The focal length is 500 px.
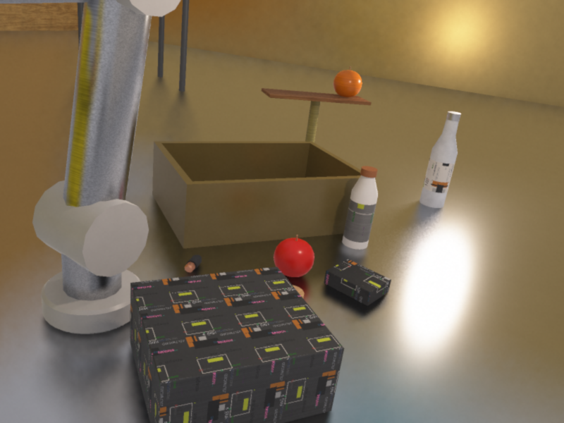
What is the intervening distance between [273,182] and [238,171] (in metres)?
0.257

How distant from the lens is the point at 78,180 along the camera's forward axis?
585mm

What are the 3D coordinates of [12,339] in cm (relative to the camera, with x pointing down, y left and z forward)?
(15.5, 32.7, 60.4)

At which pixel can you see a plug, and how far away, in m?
(193, 263), 0.800 m

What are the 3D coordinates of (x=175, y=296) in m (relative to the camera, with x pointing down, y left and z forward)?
(0.098, 0.123, 0.576)

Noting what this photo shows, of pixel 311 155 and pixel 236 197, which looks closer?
pixel 236 197

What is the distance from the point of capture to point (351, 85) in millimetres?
1248

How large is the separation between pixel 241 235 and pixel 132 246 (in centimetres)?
30.3

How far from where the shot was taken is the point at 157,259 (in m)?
0.826

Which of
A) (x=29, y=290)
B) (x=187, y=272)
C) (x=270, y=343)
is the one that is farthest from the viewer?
(x=187, y=272)

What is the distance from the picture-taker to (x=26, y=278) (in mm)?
727

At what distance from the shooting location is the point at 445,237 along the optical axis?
106.5 centimetres

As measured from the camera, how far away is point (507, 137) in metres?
2.221

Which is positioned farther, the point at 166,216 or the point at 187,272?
the point at 166,216

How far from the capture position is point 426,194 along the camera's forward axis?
1.230 meters

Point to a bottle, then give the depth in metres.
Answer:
[361,210], 0.926 metres

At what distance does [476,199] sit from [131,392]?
1073mm

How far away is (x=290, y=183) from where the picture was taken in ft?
3.000

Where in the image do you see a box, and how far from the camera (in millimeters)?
(357, 282), 786 millimeters

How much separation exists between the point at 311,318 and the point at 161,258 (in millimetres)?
356
